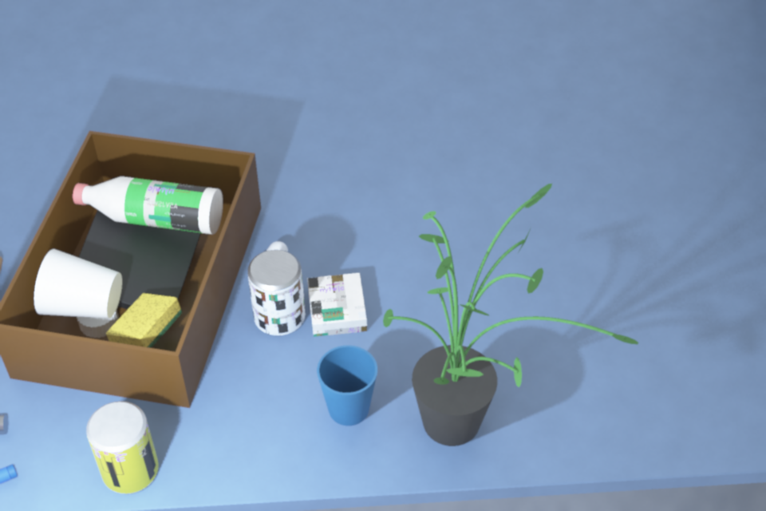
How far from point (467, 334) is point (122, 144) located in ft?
1.96

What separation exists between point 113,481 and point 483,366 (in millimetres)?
494

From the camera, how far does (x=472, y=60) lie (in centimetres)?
209.1

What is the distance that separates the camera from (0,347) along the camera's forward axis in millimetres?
1589

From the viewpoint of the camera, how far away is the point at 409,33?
213.9cm

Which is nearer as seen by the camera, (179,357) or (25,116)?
(179,357)

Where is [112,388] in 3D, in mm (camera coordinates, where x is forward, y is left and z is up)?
(1612, 368, -181)

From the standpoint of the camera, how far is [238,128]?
197.6 centimetres

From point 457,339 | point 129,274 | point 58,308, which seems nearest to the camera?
point 457,339

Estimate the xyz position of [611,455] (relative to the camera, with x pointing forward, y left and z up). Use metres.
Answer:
(1.563, -0.302, -0.264)

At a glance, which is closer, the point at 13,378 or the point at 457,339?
the point at 457,339

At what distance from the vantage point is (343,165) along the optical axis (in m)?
1.92

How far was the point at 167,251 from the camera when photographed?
173.1 centimetres

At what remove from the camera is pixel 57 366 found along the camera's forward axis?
1598mm

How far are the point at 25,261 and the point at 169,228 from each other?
0.22 m

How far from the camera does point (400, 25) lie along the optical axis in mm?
2154

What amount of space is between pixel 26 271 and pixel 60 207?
125 millimetres

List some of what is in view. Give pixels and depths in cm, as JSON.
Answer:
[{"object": "bottle", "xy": [155, 204], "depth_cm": 167.3}, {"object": "cup", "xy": [347, 378], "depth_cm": 160.6}]
